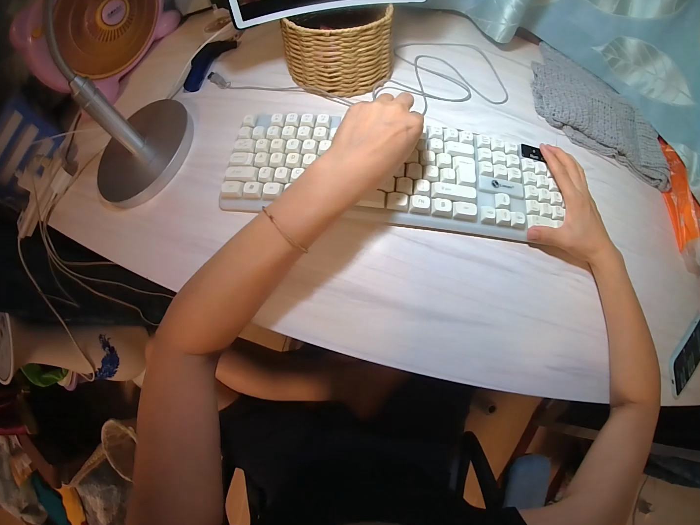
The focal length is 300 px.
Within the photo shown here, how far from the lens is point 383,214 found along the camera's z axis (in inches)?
11.88

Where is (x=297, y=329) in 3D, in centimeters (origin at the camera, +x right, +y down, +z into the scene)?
(-5.3, 6.7, 29.4)

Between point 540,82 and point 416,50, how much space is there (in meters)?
0.21

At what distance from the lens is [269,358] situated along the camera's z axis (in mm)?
488

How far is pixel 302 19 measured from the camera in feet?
1.27

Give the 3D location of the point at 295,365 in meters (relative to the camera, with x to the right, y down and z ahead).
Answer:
(-0.097, 0.180, 0.501)

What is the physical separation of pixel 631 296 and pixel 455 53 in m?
0.44

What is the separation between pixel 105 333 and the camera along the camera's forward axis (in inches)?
25.83

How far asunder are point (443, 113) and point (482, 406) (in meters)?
0.86

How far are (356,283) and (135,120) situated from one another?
16.72 inches

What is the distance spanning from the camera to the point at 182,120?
0.34m

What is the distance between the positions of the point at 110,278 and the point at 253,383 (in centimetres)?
31.3

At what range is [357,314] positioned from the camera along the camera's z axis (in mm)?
296

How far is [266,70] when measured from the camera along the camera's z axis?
1.272ft

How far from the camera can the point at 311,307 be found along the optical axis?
29.7 centimetres

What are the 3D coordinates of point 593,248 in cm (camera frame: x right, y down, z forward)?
(27.4, -1.6, 25.9)

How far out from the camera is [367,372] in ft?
1.68
